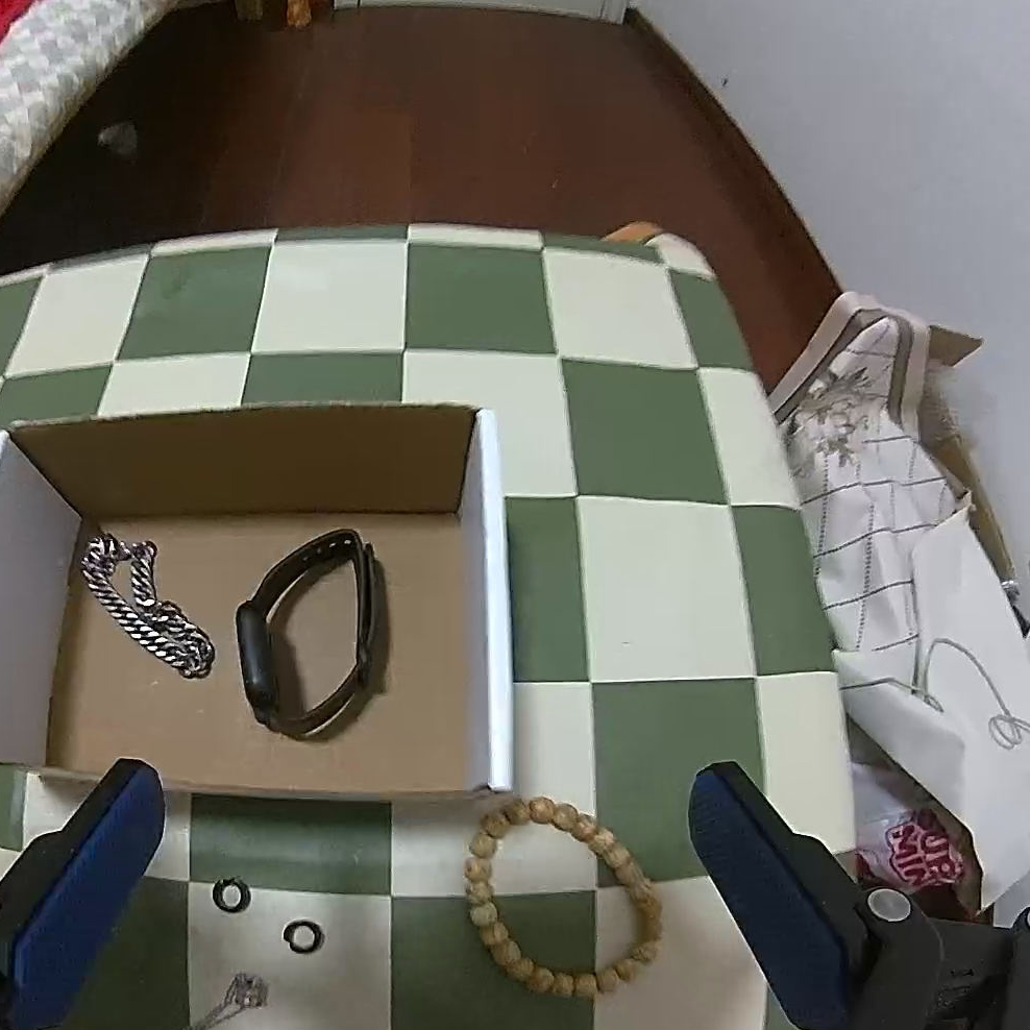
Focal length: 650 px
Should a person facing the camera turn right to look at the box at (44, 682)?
yes

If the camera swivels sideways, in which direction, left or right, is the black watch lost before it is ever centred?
right

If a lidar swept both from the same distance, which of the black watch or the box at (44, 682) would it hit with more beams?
the box

